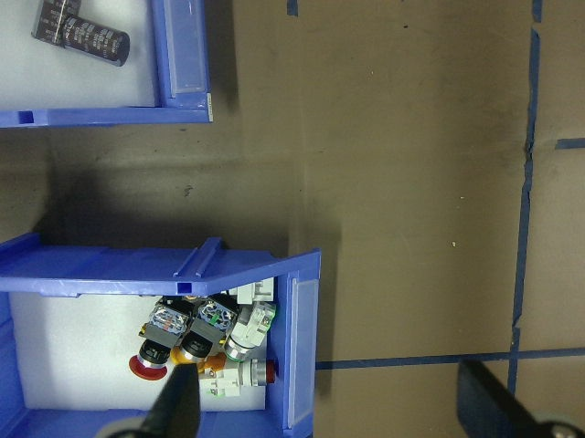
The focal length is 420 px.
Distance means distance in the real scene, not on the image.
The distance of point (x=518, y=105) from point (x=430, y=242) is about 16 cm.
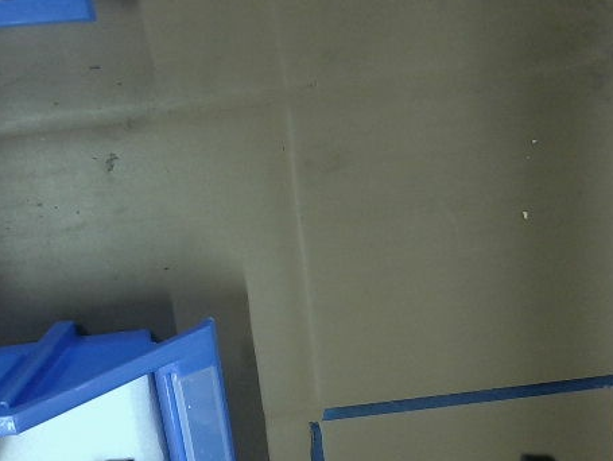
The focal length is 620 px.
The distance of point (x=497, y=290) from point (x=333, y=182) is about 14 cm.
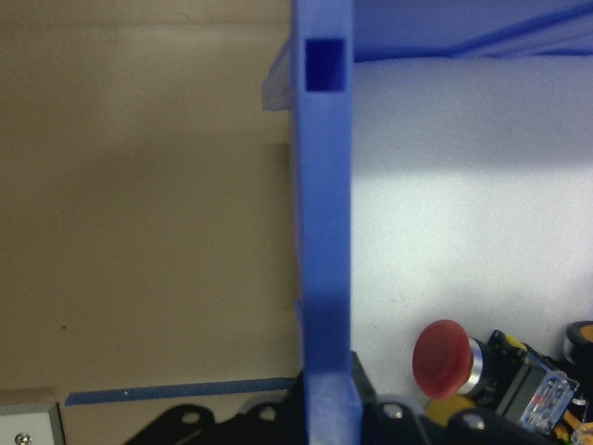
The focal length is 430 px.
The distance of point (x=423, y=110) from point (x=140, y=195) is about 19 cm.
